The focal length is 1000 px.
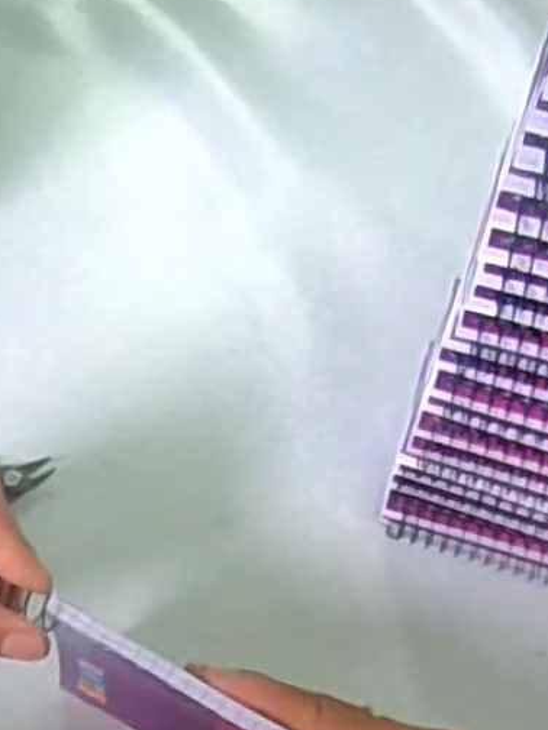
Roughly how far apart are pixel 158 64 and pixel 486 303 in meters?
0.33

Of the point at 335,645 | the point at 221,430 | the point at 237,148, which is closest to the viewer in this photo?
the point at 335,645

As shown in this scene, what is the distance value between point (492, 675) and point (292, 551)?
94 millimetres

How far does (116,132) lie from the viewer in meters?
0.55

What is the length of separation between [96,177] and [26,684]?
0.900ft

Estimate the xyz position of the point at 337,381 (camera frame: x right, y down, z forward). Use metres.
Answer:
(0.029, 0.009, 0.475)

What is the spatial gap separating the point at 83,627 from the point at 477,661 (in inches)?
6.70

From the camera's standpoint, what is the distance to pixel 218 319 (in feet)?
1.61

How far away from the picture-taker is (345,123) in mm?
573

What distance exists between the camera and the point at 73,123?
552 mm

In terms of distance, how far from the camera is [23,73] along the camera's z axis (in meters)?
0.57

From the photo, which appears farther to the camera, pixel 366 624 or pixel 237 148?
pixel 237 148

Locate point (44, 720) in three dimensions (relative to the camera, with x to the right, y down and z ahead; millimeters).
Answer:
(-89, 138, 370)

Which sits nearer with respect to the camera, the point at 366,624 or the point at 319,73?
the point at 366,624

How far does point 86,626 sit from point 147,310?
8.00 inches

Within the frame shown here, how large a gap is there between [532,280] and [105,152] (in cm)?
30.5

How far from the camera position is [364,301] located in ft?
1.66

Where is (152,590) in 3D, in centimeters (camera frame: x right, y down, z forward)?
(-5.0, 9.4, 40.6)

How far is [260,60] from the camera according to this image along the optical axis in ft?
1.94

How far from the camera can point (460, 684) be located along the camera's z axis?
0.40 meters

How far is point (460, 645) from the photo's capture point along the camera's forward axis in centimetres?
40.7

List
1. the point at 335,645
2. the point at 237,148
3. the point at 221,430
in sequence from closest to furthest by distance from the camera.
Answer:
the point at 335,645 → the point at 221,430 → the point at 237,148
